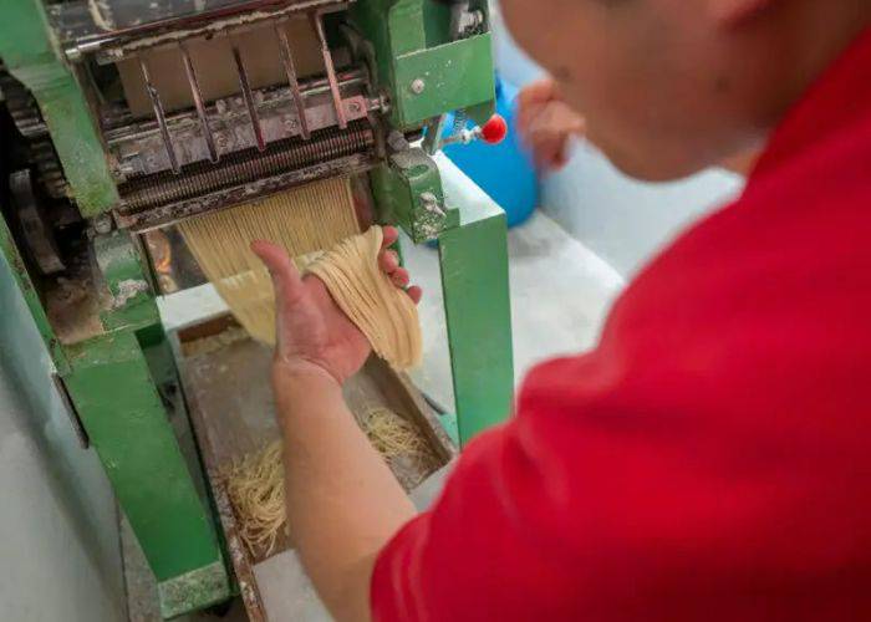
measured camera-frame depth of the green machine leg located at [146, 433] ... 2007 mm.
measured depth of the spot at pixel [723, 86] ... 1217 mm.
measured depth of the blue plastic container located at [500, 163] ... 3306 mm.
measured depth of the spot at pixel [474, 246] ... 2071 mm.
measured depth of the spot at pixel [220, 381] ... 2655 mm.
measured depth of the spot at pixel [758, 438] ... 1140 mm.
